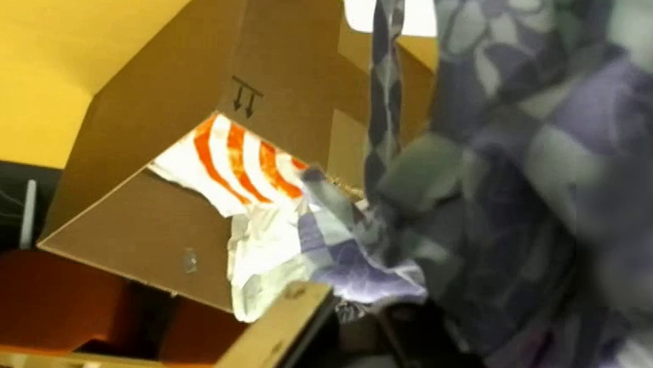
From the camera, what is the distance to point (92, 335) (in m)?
2.486

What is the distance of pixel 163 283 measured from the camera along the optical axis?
100.8cm

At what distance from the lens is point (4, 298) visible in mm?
2563

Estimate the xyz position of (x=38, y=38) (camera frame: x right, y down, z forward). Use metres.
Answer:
(-0.403, -0.204, 0.961)

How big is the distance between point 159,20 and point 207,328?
6.065 ft

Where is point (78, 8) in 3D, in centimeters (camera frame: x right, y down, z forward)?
(-32.5, -23.1, 89.5)

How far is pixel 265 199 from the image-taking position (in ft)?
2.867

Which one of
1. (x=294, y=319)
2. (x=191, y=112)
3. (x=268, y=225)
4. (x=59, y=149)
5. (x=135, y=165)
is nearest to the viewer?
(x=294, y=319)

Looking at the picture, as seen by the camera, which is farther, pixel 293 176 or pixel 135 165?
pixel 293 176

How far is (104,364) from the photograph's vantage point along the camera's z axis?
257.9cm

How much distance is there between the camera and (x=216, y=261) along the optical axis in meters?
1.083

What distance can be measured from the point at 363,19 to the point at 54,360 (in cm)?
236.1

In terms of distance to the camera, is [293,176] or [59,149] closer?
[293,176]

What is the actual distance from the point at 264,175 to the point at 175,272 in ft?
0.960

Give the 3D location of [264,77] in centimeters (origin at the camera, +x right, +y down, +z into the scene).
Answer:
(-6.2, -10.9, 66.6)

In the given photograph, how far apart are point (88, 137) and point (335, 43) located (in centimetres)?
42.1

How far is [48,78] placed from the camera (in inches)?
40.77

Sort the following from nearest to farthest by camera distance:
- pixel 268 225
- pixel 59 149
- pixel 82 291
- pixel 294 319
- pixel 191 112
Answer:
pixel 294 319 → pixel 191 112 → pixel 268 225 → pixel 59 149 → pixel 82 291

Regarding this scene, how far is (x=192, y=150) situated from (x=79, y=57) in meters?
0.266

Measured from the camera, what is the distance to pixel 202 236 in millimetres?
1081

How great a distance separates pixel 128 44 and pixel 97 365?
1.996 metres

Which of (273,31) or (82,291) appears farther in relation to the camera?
(82,291)

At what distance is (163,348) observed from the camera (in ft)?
8.289
